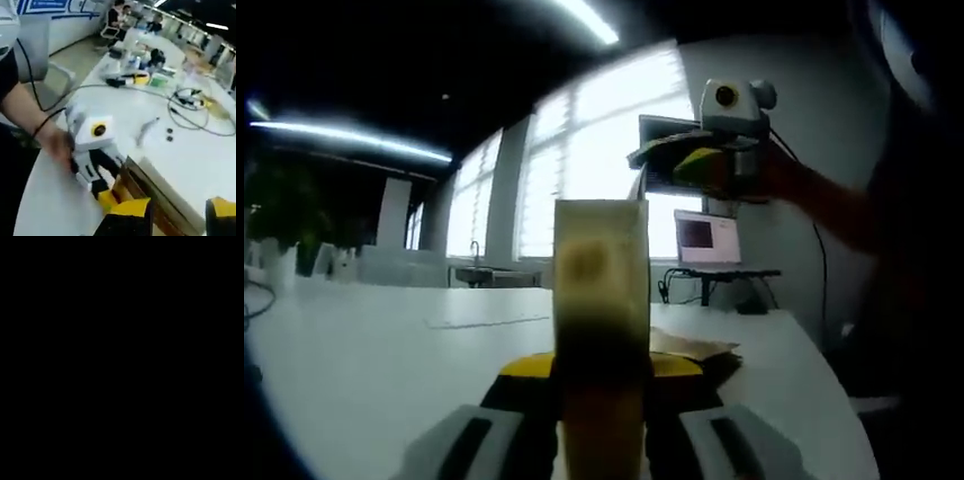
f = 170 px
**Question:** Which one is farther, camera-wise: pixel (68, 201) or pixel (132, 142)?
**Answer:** pixel (132, 142)

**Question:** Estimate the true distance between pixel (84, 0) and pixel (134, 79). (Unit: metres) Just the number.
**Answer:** 3.410

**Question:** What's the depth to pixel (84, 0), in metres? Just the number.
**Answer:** 3.004

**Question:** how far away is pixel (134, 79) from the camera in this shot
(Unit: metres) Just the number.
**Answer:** 0.724

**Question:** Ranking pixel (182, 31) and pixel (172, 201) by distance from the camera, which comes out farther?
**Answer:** pixel (182, 31)

